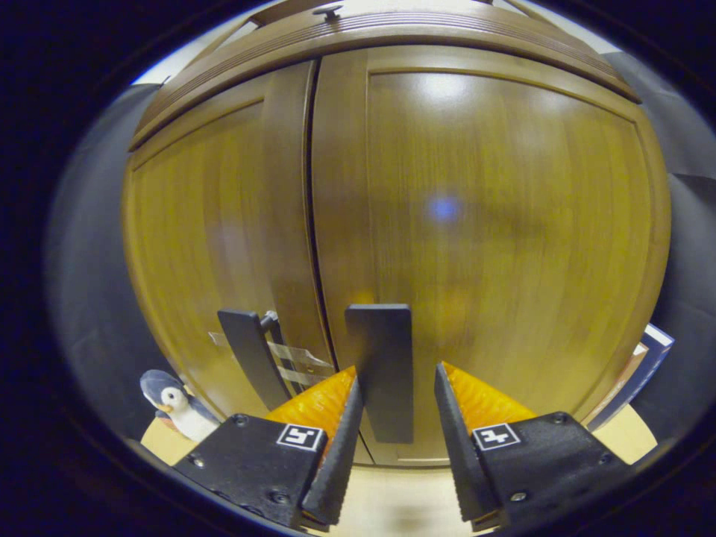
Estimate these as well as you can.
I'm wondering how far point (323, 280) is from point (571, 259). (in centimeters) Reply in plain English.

The real-world distance between point (571, 259) and point (323, 280) is approximately 15.3 centimeters.

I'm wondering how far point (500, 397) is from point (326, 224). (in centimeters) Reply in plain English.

The real-world distance between point (326, 224) and point (500, 397) is approximately 13.6 centimeters.

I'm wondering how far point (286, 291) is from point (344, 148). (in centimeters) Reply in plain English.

The real-world distance between point (344, 148) and point (286, 291) is approximately 10.1 centimeters.

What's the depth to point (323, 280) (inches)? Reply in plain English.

The distance between the lens and point (323, 280) is 5.5 inches.

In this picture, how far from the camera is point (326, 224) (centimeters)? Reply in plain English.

The z-distance from the camera to point (326, 224) is 12.7 centimeters.

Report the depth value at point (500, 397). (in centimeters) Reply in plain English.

In camera coordinates, point (500, 397) has a depth of 8.3 centimeters.

